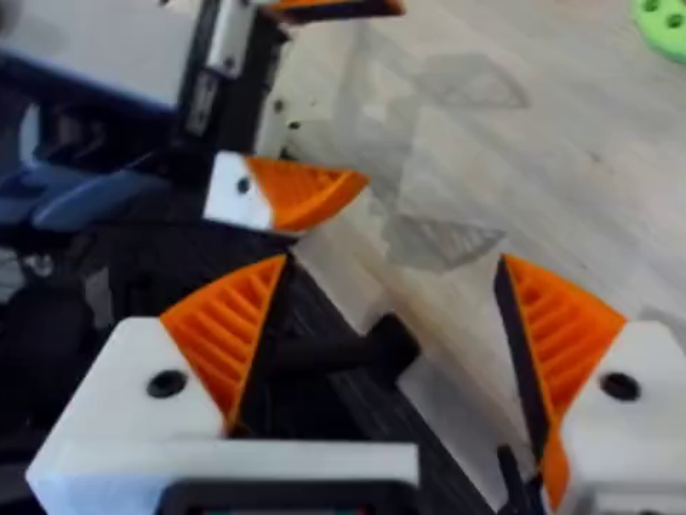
- How far does the camera sit from the point at (512, 424), in cm? A rough figure will do. Just the number.
= 38
- How far is the point at (446, 303) from where the picture was taken, in cm? A rough figure will do. Just the number.
= 42
- distance from the point at (446, 303) to the point at (522, 183), in cm? A rough figure will do. Just the number.
= 11
